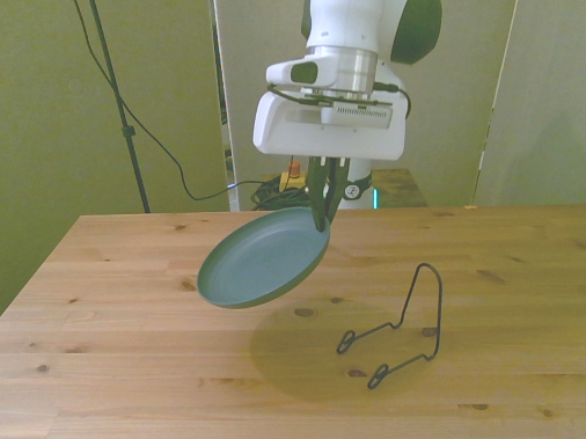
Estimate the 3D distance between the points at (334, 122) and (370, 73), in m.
0.07
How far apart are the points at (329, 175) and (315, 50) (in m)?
0.15
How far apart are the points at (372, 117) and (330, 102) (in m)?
0.07
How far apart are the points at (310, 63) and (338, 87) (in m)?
0.04
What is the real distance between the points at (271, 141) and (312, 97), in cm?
6.9
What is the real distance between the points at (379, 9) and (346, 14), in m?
0.04
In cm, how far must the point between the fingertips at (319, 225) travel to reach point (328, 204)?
3.4
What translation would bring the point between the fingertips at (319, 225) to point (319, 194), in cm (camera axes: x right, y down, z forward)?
-0.2, -3.9, -2.7
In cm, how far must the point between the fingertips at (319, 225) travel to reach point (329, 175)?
7.1
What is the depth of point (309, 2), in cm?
56.3
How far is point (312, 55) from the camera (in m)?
0.53
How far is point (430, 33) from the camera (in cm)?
57.9
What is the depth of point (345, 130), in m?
0.56
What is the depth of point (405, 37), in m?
0.58
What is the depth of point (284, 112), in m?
0.53
